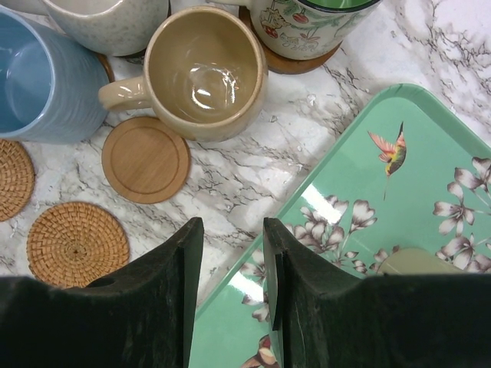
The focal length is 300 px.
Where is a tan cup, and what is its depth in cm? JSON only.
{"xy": [203, 80], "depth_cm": 30.0}
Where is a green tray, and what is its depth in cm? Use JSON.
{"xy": [435, 208], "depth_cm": 33.3}
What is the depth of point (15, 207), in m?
0.310
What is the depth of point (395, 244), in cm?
33.6
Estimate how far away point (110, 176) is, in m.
0.310
